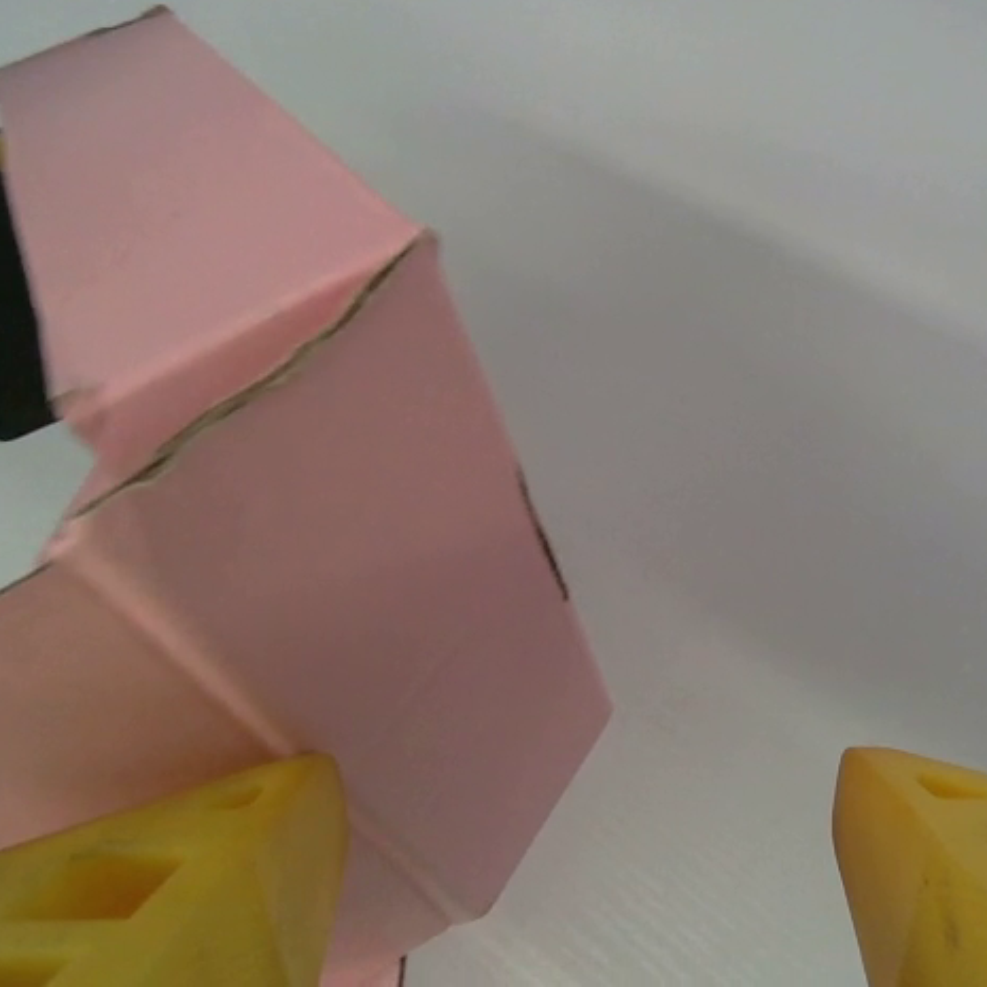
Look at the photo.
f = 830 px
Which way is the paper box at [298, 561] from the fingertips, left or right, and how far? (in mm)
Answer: Left 30 millimeters.
